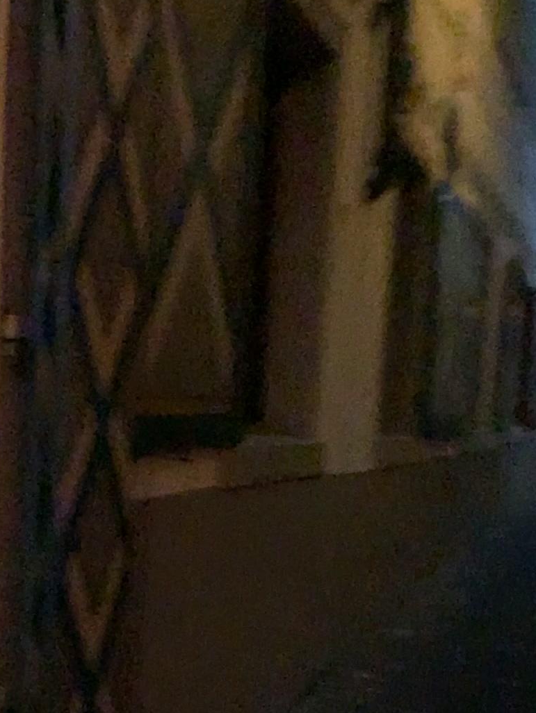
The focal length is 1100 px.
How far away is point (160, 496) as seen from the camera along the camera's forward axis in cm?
290

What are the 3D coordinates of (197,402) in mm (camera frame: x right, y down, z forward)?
(-202, 132, 3161)

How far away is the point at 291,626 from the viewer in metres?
4.19

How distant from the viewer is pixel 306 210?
14.9 feet

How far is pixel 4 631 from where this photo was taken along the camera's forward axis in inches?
86.1

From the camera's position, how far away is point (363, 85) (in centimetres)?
467

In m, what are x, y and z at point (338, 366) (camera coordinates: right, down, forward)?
(0.29, 0.04, 4.68)

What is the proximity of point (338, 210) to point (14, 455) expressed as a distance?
262 cm

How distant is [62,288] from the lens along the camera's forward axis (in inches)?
87.6

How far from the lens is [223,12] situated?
3.18 metres

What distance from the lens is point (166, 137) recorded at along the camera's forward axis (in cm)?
276

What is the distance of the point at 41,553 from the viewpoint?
7.25ft

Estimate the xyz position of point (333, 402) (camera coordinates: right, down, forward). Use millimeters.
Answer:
(271, 196, 4671)

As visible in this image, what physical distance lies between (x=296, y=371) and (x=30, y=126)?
2.47 meters
